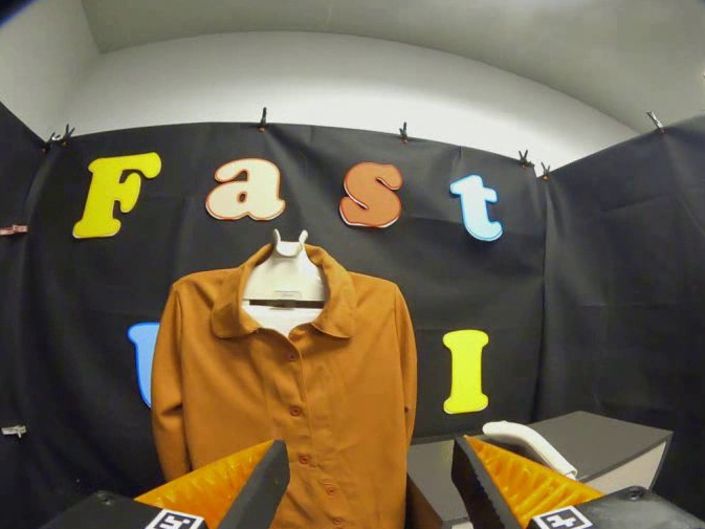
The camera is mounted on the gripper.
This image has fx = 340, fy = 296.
which nearer the rust-orange button-up shirt at pixel (287, 411) vs the surface at (353, 248) ... the rust-orange button-up shirt at pixel (287, 411)
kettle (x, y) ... kettle not visible
